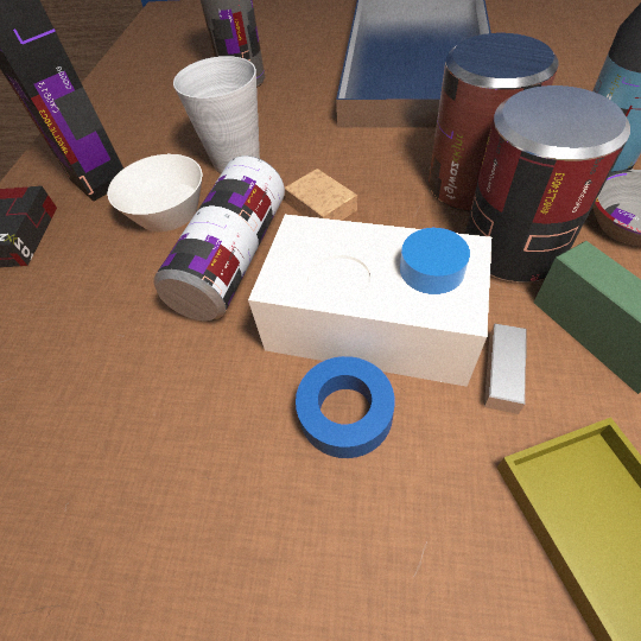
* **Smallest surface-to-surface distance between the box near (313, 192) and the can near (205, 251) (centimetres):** 0.5
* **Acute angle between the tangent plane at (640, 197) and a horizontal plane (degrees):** 55
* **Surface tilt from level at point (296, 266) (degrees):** 0
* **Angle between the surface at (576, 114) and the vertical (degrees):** 90
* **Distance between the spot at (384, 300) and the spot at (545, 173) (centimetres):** 11.5
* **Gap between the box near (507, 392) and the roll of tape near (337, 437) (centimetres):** 5.5
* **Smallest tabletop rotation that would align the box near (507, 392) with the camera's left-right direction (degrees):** 75
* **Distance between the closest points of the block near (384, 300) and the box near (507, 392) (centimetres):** 1.1
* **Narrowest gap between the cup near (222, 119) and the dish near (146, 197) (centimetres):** 2.0
